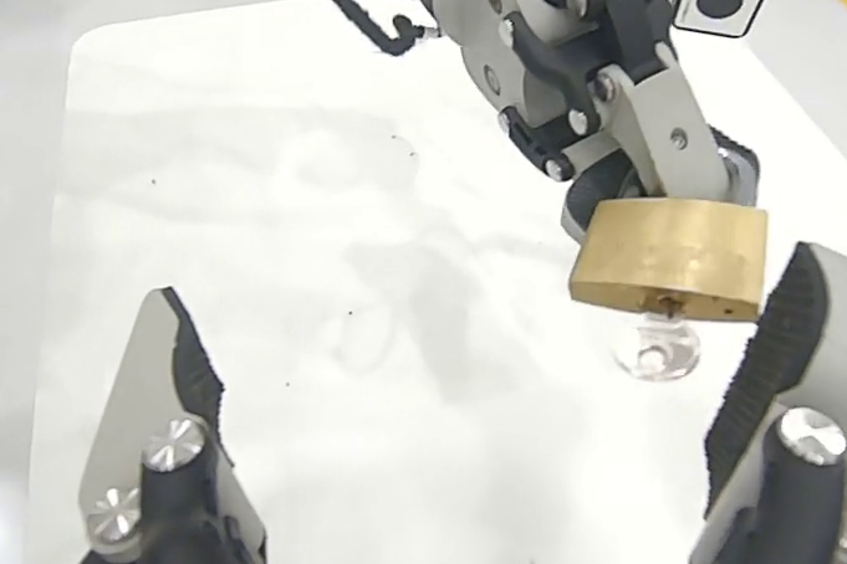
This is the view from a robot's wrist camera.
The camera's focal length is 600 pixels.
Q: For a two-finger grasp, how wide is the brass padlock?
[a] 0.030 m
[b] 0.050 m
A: a
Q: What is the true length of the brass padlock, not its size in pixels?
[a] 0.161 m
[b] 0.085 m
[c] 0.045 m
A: c
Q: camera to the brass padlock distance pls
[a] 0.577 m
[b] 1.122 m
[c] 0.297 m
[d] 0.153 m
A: d
